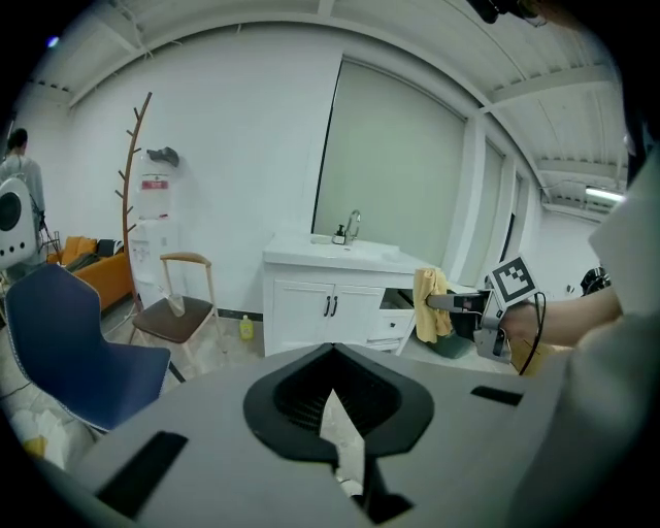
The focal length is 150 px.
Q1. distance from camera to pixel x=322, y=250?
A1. 89.5 cm

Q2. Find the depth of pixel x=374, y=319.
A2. 90.0 cm

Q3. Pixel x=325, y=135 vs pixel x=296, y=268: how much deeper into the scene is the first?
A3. 23.2 cm

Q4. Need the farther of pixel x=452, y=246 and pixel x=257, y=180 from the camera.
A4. pixel x=452, y=246

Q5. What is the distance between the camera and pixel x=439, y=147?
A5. 123.1 cm

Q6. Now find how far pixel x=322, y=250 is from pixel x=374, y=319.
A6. 52.5 cm

